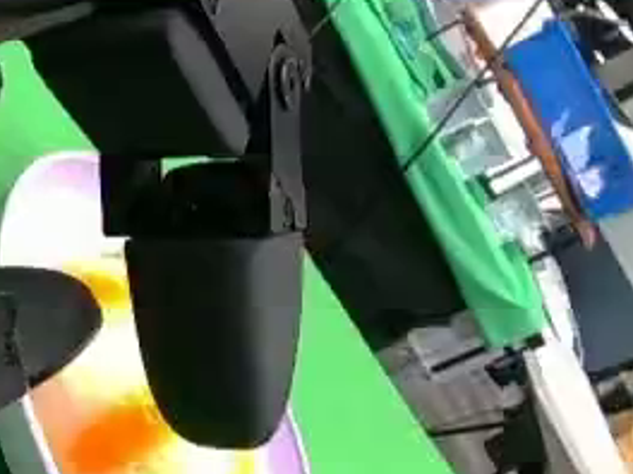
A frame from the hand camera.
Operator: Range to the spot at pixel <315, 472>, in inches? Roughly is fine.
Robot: 19
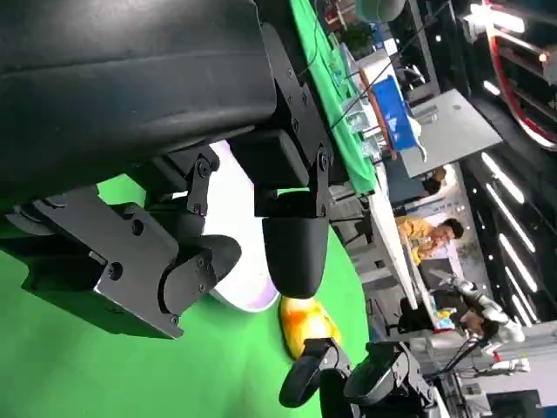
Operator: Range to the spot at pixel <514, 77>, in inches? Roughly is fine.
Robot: 193
